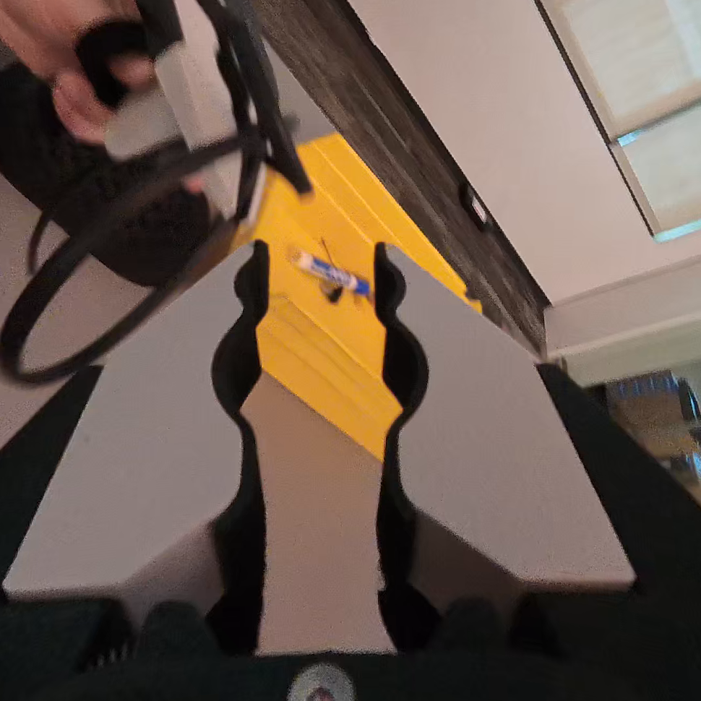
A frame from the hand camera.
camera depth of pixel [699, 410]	3899 millimetres
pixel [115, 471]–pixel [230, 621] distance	387 millimetres
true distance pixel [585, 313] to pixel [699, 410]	1030 millimetres
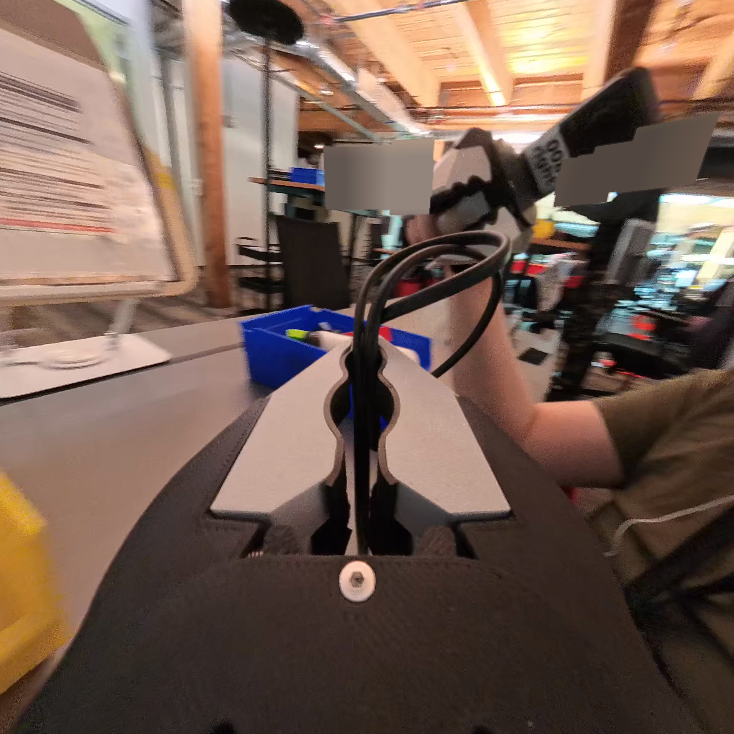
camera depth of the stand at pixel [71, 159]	412 millimetres
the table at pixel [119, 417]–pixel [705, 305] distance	4863 millimetres
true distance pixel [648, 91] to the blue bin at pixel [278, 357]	462 millimetres
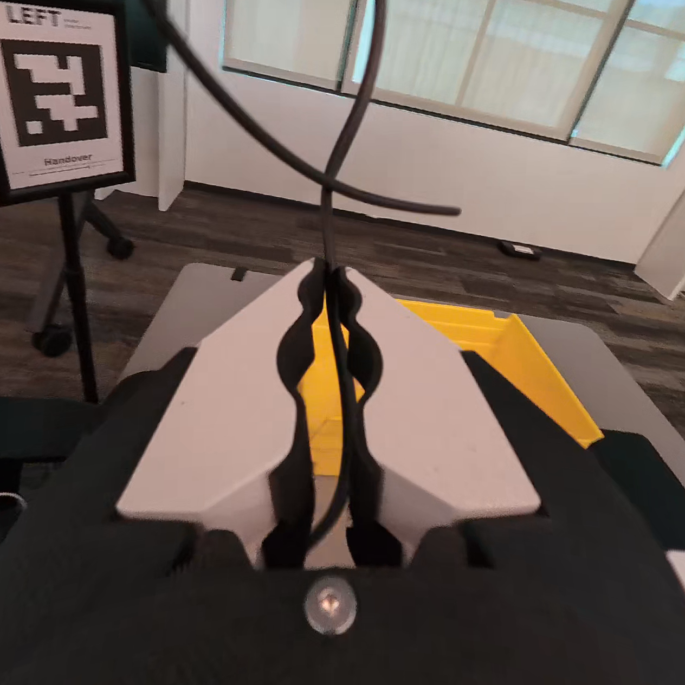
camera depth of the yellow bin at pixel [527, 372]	564 millimetres
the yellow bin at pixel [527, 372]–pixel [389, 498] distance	540 millimetres
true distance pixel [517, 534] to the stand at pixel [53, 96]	866 millimetres
